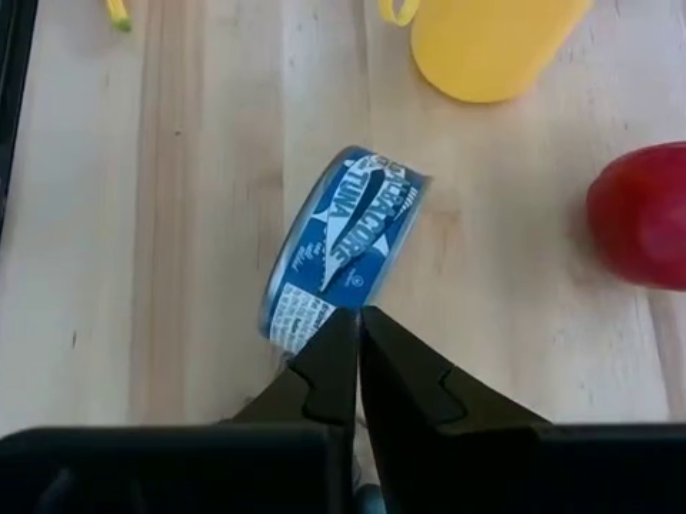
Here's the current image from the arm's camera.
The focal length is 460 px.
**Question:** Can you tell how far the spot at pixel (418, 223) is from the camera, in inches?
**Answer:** 9.3 inches

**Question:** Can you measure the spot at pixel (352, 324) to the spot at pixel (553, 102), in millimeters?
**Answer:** 219 millimeters

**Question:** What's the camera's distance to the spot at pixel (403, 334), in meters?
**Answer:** 0.089 meters

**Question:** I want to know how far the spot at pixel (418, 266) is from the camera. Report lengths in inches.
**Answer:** 9.0 inches

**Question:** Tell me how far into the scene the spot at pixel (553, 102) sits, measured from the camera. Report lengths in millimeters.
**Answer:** 256 millimeters

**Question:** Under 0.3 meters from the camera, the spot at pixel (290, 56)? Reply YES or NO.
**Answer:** YES

